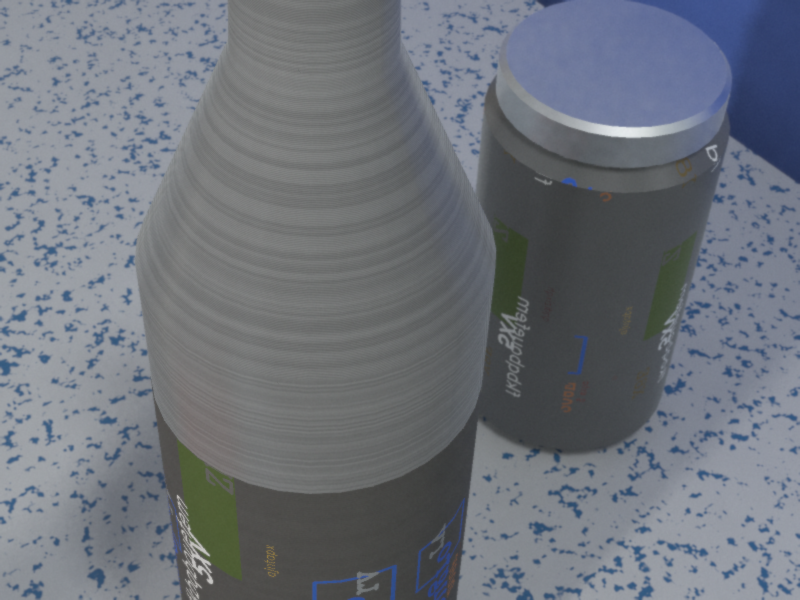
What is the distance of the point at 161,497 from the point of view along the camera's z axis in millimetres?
470

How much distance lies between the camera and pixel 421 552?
320 millimetres

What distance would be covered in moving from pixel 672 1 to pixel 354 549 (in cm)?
42.7

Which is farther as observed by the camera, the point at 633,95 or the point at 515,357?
the point at 515,357

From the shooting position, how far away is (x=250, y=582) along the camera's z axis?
0.317 meters

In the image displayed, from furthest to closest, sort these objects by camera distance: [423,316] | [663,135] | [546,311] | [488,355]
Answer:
[488,355] → [546,311] → [663,135] → [423,316]

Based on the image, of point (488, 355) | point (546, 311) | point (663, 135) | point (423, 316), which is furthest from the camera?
point (488, 355)

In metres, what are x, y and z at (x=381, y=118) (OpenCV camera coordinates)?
(-0.003, -0.033, 0.249)

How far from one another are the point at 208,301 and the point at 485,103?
18.6 centimetres

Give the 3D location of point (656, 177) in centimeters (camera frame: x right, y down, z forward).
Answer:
(7.5, -3.6, 40.1)

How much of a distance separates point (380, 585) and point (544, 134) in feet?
0.482

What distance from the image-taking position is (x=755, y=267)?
563 mm

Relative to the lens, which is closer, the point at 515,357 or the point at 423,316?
the point at 423,316

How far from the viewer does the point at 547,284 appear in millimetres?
431

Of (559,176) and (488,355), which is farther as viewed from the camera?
(488,355)

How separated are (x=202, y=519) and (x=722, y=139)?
20.3 cm

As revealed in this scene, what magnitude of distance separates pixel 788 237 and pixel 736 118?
0.322 feet

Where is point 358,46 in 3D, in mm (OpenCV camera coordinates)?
(-7, -44, 238)

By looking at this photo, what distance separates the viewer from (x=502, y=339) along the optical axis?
0.460 m

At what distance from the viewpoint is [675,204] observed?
409 mm

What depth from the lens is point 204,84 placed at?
0.637 m

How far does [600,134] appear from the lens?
0.389 meters

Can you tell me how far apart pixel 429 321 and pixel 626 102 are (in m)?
0.156
